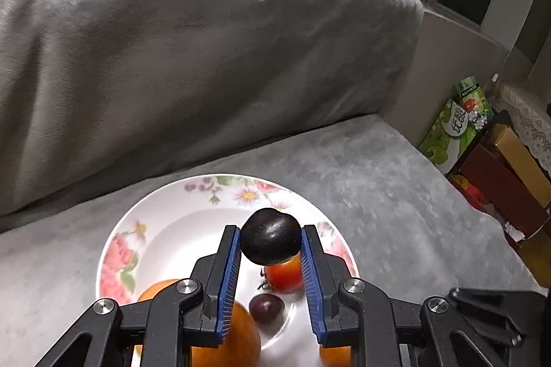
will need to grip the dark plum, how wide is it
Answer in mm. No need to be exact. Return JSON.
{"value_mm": 26}
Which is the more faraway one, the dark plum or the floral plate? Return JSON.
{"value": "floral plate"}
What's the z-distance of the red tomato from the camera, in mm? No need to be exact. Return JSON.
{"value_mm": 177}
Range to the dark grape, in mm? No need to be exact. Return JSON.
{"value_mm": 166}
